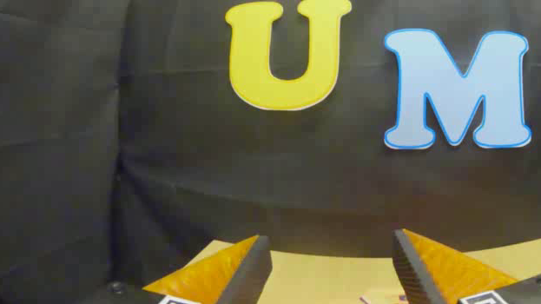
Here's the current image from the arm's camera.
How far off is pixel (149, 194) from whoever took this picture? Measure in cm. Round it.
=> 96 cm
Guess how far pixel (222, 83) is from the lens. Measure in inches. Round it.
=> 32 in
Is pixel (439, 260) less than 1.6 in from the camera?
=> no
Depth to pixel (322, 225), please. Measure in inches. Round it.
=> 29 in
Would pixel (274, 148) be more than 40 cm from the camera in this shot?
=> yes
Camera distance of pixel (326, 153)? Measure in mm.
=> 717 mm
